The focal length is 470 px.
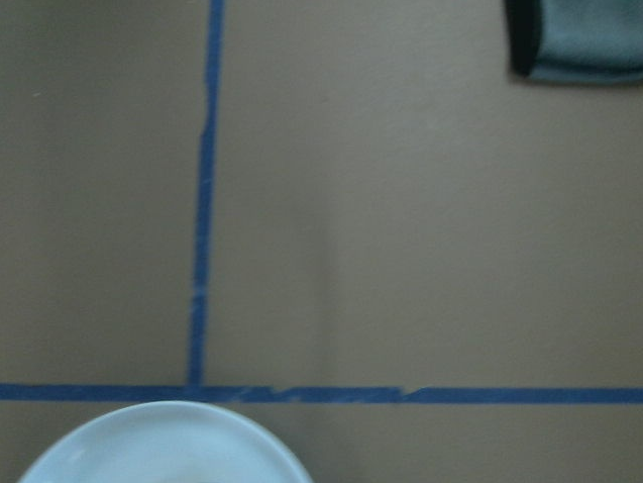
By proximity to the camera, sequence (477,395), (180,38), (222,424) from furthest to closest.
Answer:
1. (180,38)
2. (477,395)
3. (222,424)

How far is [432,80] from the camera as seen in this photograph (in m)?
0.311

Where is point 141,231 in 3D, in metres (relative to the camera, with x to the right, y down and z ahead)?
(-0.111, -0.006, 0.289)

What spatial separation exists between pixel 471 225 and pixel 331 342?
0.379 ft

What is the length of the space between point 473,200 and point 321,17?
159 mm

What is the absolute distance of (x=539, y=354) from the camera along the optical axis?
0.948 feet

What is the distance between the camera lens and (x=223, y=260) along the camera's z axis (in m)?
0.288

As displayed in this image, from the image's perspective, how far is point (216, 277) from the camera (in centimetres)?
28.7

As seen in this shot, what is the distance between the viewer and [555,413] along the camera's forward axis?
284mm

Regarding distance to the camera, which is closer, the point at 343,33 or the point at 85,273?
the point at 85,273

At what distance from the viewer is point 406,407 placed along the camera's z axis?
0.922 ft

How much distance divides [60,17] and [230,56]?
11.5 centimetres

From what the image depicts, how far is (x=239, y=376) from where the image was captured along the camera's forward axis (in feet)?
0.917

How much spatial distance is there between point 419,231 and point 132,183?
183 mm

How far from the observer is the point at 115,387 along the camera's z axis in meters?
0.276

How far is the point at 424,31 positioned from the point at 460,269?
0.532ft

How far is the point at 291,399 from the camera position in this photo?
0.915 ft

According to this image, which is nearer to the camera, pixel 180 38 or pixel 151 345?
pixel 151 345

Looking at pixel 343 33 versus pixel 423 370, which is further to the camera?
pixel 343 33

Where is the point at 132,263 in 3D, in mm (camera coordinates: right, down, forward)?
(-115, 13, 286)

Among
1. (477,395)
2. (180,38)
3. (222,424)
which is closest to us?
(222,424)

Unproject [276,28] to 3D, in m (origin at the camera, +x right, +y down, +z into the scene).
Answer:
(-0.030, -0.142, 0.311)

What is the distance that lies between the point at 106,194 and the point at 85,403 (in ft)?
0.412
